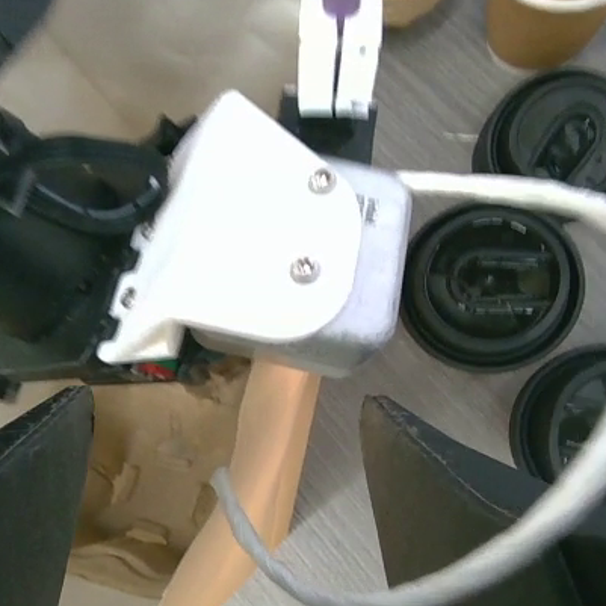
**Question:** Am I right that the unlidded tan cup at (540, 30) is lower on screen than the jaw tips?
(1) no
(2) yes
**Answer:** (1) no

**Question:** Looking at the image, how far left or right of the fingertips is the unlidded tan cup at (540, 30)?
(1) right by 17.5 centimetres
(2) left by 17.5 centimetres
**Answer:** (1) right by 17.5 centimetres

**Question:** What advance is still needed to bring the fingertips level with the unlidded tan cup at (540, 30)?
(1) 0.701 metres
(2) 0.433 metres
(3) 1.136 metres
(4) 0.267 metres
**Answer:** (4) 0.267 metres

